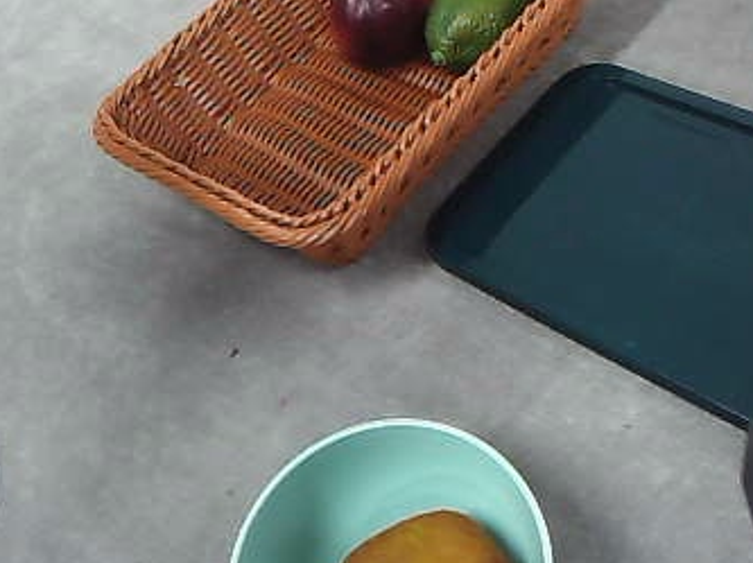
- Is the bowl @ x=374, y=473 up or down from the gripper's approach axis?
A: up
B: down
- B: down
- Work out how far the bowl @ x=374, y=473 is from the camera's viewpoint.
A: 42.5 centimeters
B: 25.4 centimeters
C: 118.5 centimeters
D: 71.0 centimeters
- A: 42.5 centimeters
